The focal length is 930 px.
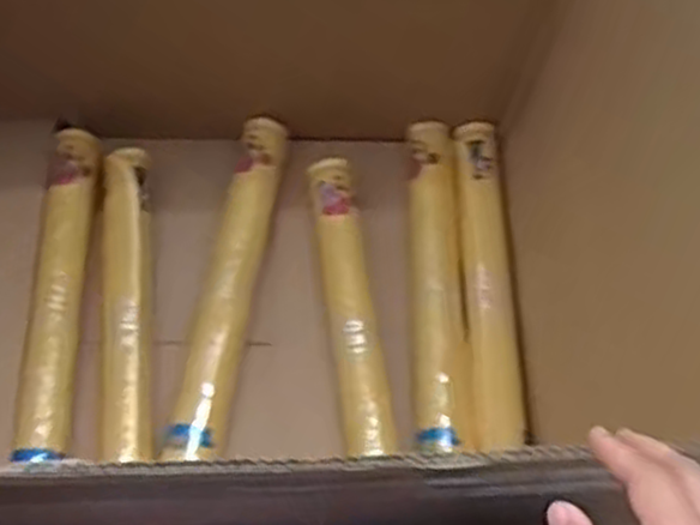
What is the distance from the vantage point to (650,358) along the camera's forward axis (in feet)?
3.40

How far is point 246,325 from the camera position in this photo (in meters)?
1.15

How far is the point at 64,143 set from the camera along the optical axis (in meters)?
1.20

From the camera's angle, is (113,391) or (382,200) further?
(382,200)

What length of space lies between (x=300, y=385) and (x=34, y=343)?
321 millimetres

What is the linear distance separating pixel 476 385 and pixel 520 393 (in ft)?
0.18

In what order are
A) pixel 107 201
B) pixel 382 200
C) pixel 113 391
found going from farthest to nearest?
pixel 382 200
pixel 107 201
pixel 113 391

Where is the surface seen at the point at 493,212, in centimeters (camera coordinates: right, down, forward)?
(18.8, -6.5, 123.7)

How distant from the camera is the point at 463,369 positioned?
1.12m

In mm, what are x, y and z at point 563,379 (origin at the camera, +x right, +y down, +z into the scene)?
(249, 136, 1099)

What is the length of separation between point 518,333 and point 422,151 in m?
0.28

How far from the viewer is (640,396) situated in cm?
102.2

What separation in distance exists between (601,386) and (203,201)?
60.3 centimetres

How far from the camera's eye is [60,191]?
1177mm

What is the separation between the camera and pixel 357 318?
44.84 inches

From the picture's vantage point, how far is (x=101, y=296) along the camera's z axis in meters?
1.13

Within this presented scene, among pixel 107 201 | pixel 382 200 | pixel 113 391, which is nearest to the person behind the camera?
pixel 113 391

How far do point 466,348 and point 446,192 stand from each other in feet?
0.71

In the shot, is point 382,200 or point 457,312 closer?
point 457,312

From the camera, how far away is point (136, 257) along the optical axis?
1153mm

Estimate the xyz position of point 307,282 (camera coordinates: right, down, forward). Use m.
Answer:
(-0.053, 0.025, 1.170)

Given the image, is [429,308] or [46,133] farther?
[46,133]

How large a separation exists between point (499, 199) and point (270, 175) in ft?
1.00
